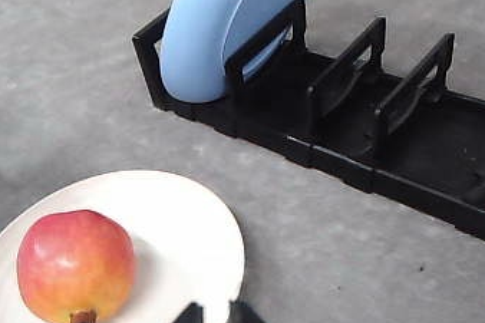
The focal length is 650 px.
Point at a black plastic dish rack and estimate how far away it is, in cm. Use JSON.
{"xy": [421, 144], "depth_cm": 50.2}
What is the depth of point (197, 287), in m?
0.451
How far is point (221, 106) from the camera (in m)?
0.550
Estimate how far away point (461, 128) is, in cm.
50.7
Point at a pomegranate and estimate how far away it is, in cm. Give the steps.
Location: (76, 259)
Edges: (22, 241), (128, 295)
Size in pixels = √((128 − 22)² + (295 − 241)²) = 119 px
True size ≈ 7.8 cm
Depth = focal length × true size ÷ size in pixels = 650 × 7.8 ÷ 119 = 42.6 cm
